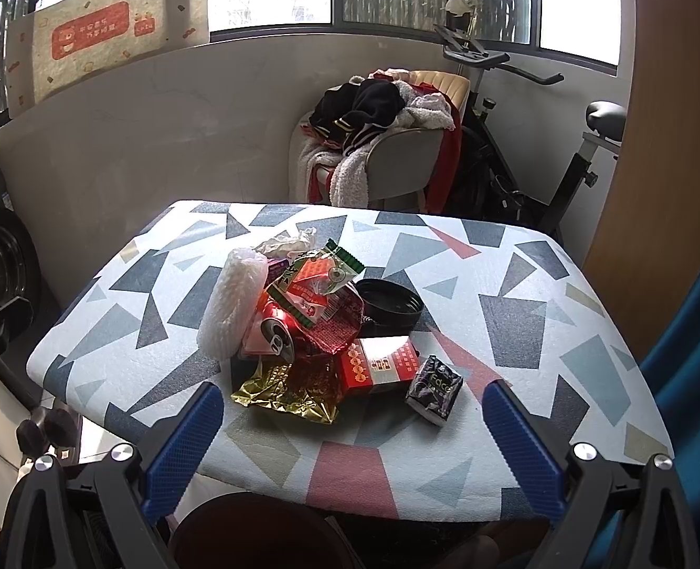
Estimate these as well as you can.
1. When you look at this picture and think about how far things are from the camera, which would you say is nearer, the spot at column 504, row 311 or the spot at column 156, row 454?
The spot at column 156, row 454
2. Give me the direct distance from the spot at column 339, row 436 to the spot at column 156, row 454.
25.2 centimeters
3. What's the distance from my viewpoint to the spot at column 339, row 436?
29.3 centimeters
